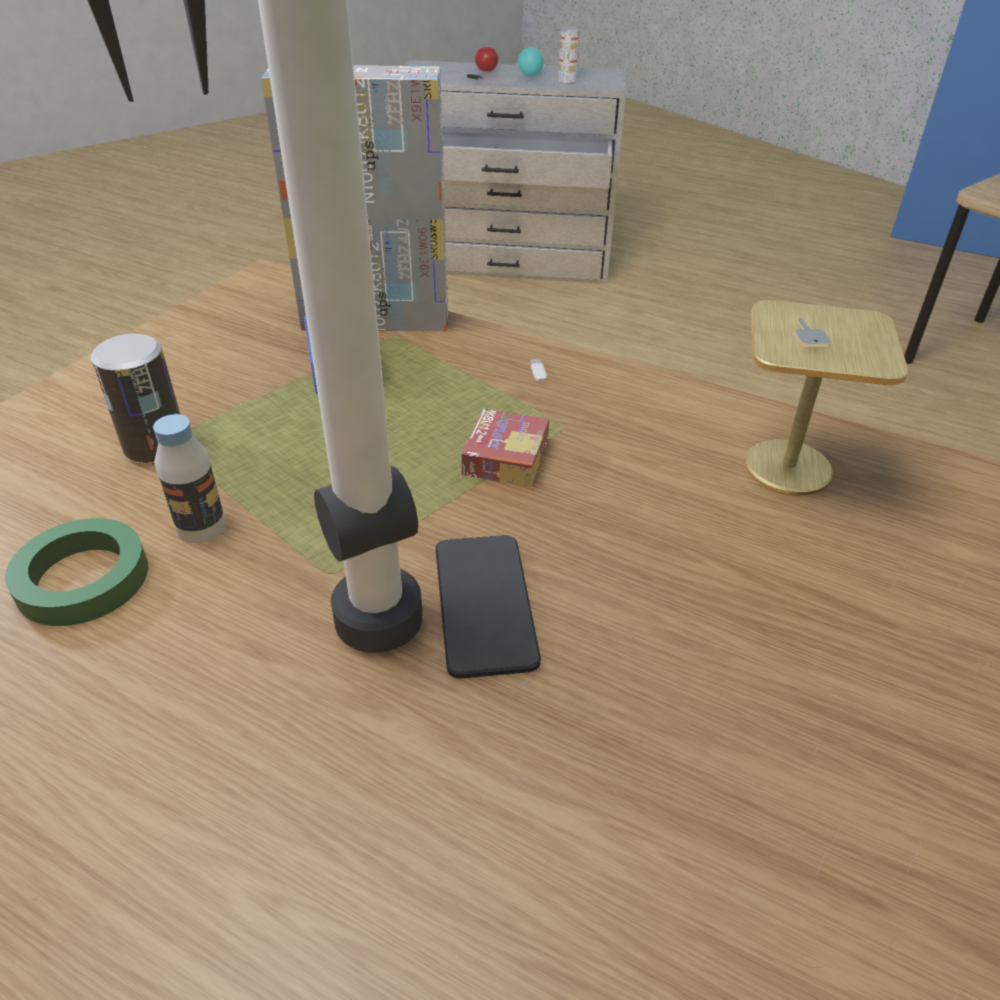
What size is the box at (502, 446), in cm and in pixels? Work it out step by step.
Physical size ≈ 7.8 cm
Edges: (468, 440), (542, 453)
Apparent size = √((542 - 468)² + (453 - 440)²) = 75 px
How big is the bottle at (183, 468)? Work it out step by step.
Physical size ≈ 12.6 cm
Edges: (169, 415), (204, 541)
Apparent size = √((204 - 169)² + (541 - 415)²) = 131 px
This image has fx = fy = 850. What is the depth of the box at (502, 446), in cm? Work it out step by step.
Distance from the camera = focal length × physical size / apparent size = 850 × 7.8 / 75 = 88.4 cm
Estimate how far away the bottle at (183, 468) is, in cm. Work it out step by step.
Distance from the camera = focal length × physical size / apparent size = 850 × 12.6 / 131 = 81.8 cm
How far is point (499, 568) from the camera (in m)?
0.77
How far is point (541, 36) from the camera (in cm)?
455.3
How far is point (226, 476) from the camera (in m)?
0.88
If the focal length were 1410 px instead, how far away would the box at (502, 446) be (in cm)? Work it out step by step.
Distance from the camera = focal length × physical size / apparent size = 1410 × 7.8 / 75 = 146.6 cm
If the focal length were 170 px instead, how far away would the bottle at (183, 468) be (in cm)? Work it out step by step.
Distance from the camera = focal length × physical size / apparent size = 170 × 12.6 / 131 = 16.4 cm
